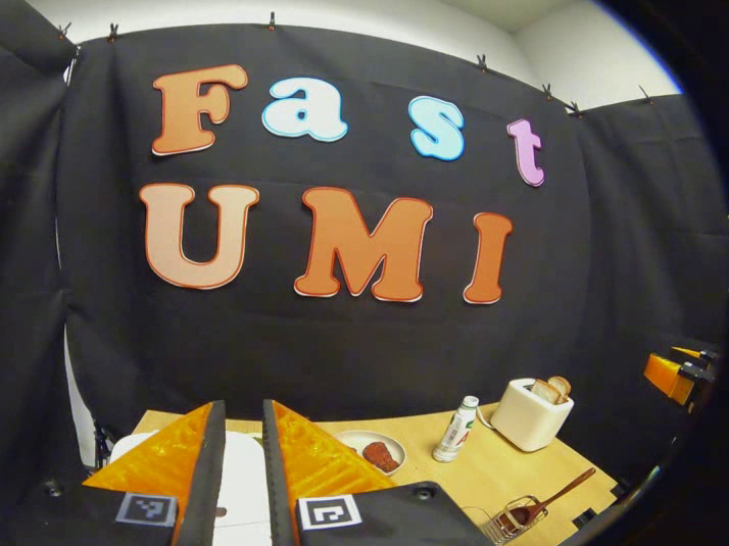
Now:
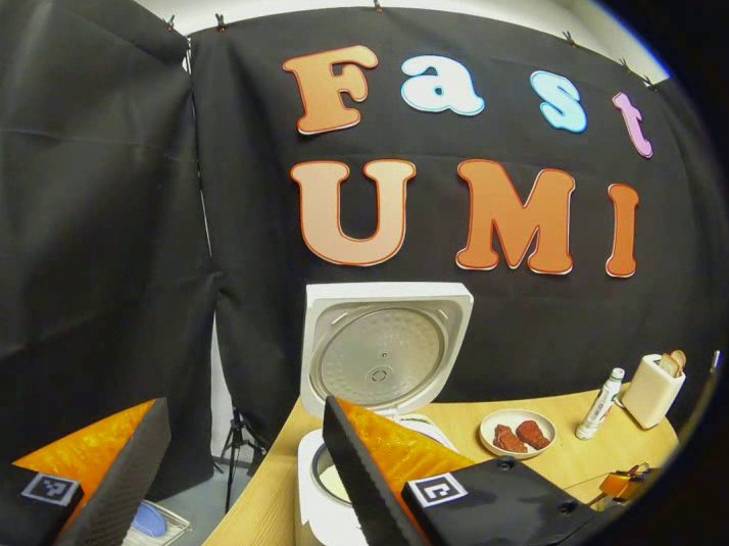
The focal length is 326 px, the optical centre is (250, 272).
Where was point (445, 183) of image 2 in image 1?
[289, 210]
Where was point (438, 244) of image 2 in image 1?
[278, 270]
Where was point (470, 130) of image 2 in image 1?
[325, 156]
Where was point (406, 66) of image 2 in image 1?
[275, 89]
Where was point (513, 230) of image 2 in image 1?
[356, 258]
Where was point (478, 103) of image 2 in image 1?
[341, 129]
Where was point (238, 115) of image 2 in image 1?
[101, 131]
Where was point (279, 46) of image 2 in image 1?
[158, 61]
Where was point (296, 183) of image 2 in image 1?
[144, 204]
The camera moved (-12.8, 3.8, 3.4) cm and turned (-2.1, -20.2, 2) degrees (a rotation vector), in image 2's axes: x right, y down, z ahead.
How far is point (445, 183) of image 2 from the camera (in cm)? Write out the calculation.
Same point in image 1: (289, 210)
Lens distortion: too large to triangulate
Depth by eye: about 71.9 cm
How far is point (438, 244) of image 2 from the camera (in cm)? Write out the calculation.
Same point in image 1: (278, 270)
Lens distortion: too large to triangulate
Depth by eye: about 75.5 cm
